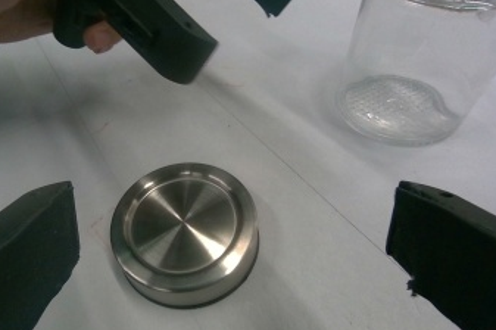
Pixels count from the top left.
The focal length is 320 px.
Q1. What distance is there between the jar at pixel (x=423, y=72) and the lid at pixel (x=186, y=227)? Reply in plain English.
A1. About 6.0 inches.

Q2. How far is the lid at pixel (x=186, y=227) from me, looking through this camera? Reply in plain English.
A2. Estimated at 6.0 inches.

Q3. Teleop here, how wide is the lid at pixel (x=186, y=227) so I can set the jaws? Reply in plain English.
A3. Around 2.7 inches across.

